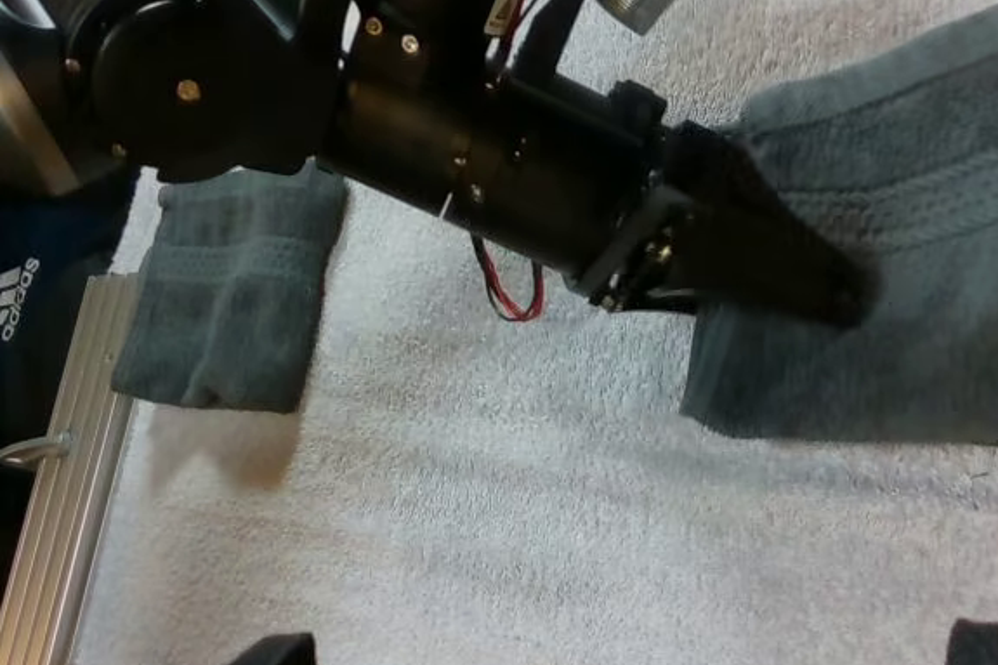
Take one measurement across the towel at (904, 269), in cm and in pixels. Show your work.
Actual size ≈ 15.7 cm
Endpoints: (894, 440), (918, 38)
Apparent size = √((918 − 894)² + (440 − 38)²) = 403 px
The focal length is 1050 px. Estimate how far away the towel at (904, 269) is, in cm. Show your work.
Distance from the camera = focal length × actual size / apparent size = 1050 × 15.7 / 403 = 40.9 cm
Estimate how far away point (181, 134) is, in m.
0.288
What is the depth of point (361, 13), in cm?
29.3
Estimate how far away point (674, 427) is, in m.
0.441
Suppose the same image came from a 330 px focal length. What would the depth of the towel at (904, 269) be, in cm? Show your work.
Distance from the camera = focal length × actual size / apparent size = 330 × 15.7 / 403 = 12.9 cm
